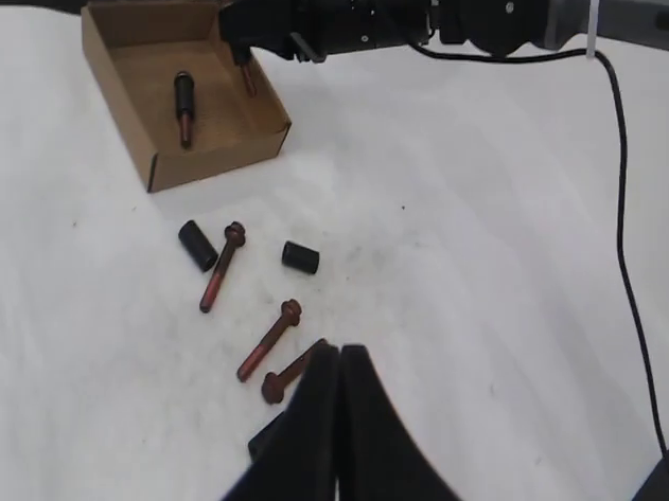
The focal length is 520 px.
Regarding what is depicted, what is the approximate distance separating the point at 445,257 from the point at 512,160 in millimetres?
193

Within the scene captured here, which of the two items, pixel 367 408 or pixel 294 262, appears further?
pixel 294 262

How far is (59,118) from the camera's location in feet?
1.339

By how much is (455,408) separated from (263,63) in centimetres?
37.0

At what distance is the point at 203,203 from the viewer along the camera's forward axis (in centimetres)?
41.9

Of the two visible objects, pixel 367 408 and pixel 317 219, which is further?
pixel 317 219

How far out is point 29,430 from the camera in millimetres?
305

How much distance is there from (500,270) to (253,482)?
18.25 inches

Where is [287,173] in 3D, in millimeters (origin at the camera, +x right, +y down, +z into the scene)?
(-42, -70, 470)

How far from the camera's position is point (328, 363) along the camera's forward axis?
0.350ft

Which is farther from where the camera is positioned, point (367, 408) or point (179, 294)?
point (179, 294)

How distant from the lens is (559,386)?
18.17 inches

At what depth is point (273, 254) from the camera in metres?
0.422

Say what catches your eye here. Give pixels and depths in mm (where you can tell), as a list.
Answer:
- bolt [248,79]: 452 mm
- cardboard box [212,146]

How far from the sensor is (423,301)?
1.478ft

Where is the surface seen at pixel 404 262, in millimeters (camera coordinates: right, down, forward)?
(62, 10, 465)

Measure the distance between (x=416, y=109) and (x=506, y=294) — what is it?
0.233 m

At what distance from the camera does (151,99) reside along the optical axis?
44.2cm
